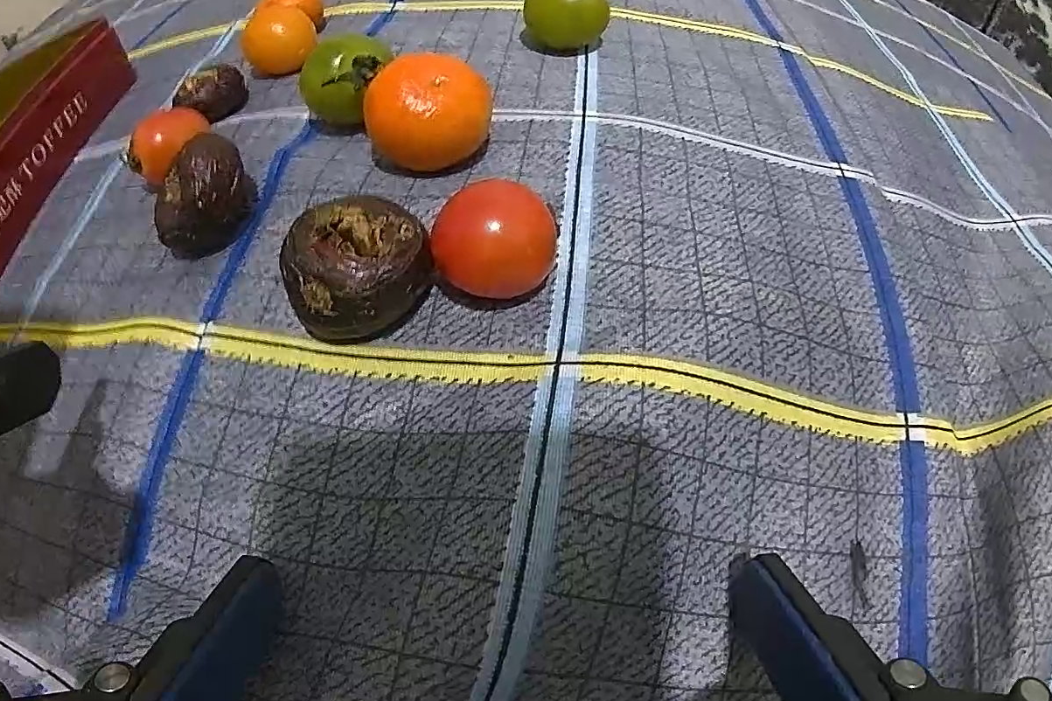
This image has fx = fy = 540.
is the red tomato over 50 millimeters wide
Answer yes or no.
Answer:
No
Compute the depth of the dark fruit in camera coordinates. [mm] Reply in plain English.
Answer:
Relative to the camera, the dark fruit sits at a depth of 122 millimeters.
